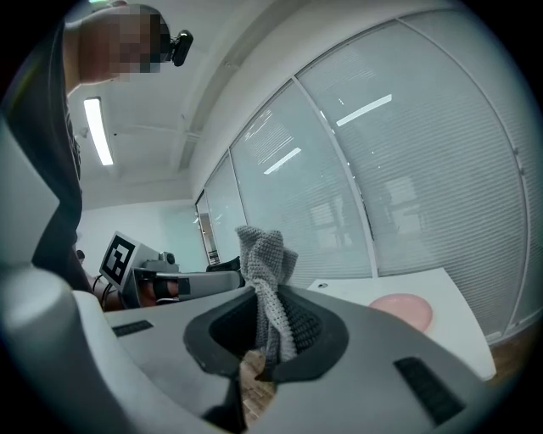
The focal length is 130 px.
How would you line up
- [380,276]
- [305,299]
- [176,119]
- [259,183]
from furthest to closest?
1. [176,119]
2. [259,183]
3. [380,276]
4. [305,299]

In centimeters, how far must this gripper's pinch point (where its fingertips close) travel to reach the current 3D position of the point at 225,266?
101.1

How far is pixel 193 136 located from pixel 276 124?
1964 mm

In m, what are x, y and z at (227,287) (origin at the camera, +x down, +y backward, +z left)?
(0.083, -0.142, 0.052)

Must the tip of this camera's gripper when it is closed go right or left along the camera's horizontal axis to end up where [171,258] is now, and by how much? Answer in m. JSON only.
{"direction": "left", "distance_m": 0.148}

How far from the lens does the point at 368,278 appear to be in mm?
587

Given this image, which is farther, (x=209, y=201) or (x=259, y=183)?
(x=209, y=201)

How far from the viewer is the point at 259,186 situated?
3.845ft

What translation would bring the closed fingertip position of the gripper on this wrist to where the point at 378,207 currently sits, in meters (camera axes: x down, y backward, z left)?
(-0.119, -0.455, -0.578)

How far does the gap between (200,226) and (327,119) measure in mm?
2890

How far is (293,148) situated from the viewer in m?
0.879

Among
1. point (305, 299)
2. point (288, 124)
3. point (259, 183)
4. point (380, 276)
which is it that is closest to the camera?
point (305, 299)

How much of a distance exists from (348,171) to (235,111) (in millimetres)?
1528

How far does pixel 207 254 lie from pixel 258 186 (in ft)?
7.115

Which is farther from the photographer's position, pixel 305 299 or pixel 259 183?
pixel 259 183

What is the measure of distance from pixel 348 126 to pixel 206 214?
2580mm

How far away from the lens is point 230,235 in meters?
1.640

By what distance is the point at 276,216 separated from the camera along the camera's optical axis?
3.522 feet

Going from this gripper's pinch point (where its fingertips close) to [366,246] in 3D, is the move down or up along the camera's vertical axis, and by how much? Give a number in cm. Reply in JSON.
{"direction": "down", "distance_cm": 9.8}

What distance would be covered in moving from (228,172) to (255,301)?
5.476ft

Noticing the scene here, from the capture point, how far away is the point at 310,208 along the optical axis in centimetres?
85.4

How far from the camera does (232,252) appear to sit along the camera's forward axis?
5.363ft

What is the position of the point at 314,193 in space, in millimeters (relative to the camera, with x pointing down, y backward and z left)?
(-173, -819, -289)

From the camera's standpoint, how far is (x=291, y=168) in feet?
2.999

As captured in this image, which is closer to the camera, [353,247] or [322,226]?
[353,247]

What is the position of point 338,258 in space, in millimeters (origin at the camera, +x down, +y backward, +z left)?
(246, -747, -435)

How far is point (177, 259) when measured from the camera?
218.7cm
